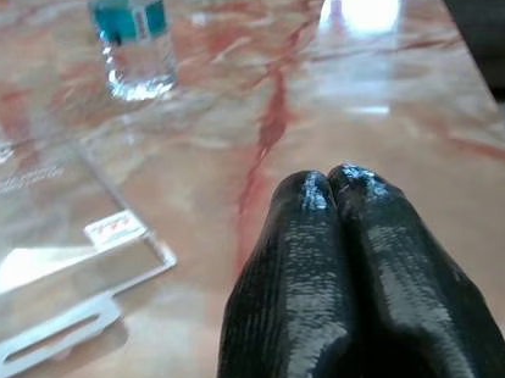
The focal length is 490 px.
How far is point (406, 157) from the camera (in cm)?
27.8
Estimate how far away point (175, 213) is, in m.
0.239
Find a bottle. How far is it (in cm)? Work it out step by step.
Location: (127, 14)
Edges: (95, 25), (162, 7)
Span in pixels = sqrt((162 - 95)**2 + (25 - 7)**2) = 69 px
True span ~ 4.7 cm
Distance from the camera = focal length * true span / span in pixels = 490 * 4.7 / 69 = 33.4 cm
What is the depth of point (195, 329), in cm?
18.3
